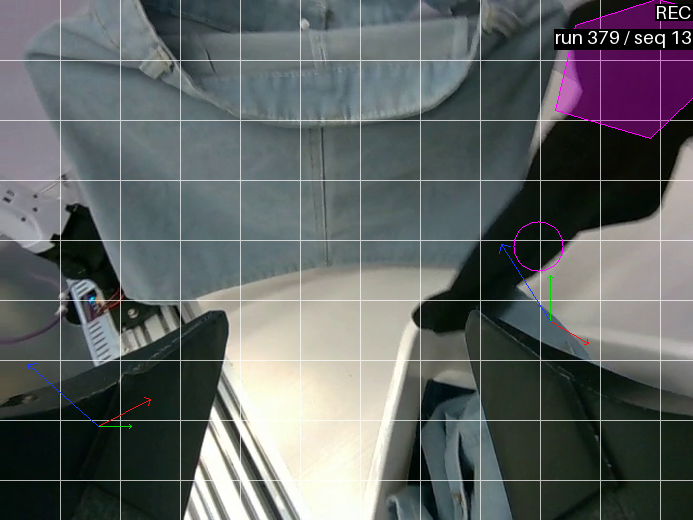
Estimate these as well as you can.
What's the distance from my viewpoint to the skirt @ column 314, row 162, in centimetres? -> 38.4
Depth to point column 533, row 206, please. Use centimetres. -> 25.6
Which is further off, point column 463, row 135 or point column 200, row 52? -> point column 463, row 135
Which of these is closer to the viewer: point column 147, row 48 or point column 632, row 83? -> point column 632, row 83
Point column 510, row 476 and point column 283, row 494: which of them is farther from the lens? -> point column 283, row 494
